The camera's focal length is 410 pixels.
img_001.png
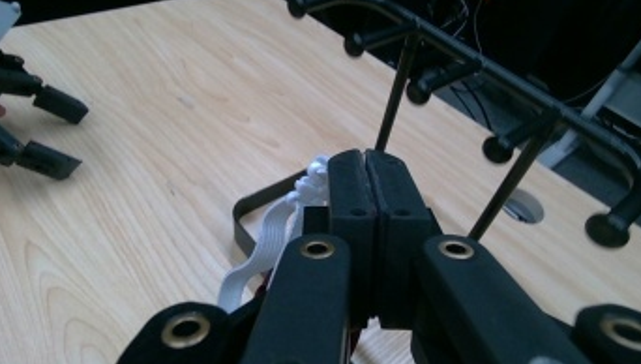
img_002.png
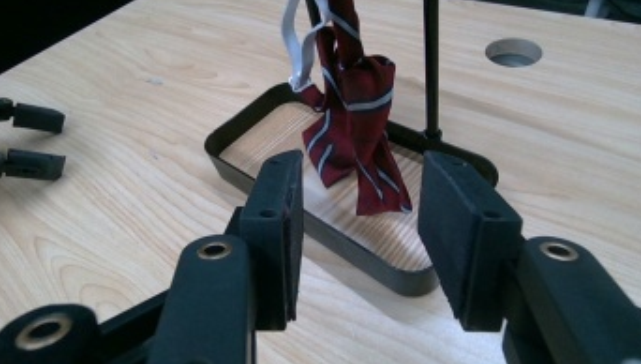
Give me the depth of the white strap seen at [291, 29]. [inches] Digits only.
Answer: 9.5
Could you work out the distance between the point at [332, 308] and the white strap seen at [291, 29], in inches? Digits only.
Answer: 6.6
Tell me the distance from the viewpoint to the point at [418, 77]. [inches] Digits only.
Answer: 14.6
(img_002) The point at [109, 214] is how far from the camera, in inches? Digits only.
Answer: 12.7
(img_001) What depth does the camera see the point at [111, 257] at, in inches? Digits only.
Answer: 12.1
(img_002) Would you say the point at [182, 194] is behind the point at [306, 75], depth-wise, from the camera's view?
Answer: Yes
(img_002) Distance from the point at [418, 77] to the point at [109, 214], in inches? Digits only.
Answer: 11.3
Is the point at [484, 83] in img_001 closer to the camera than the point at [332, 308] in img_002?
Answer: No
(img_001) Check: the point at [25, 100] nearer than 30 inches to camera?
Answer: Yes
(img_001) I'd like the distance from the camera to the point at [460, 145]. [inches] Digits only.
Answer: 18.4
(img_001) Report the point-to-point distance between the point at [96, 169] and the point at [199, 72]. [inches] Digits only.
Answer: 7.2
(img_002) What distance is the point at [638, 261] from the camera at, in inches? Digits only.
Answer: 8.9
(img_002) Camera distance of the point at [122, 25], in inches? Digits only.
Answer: 22.3
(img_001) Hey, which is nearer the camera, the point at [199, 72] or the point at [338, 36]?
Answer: point at [199, 72]
